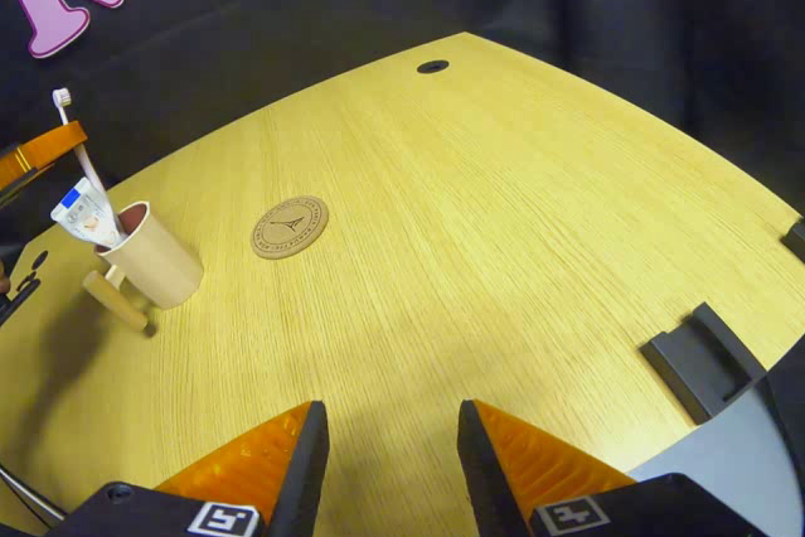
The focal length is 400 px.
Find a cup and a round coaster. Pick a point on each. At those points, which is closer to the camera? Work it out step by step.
Cup: pixel (155, 261), depth ~ 34.7 cm
Round coaster: pixel (289, 226), depth ~ 41.7 cm
Depths: 34.7 < 41.7
Closer to the camera: cup
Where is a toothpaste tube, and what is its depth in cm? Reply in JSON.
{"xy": [82, 213], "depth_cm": 29.0}
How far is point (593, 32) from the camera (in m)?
0.60
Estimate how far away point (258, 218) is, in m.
0.45
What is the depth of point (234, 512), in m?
0.07
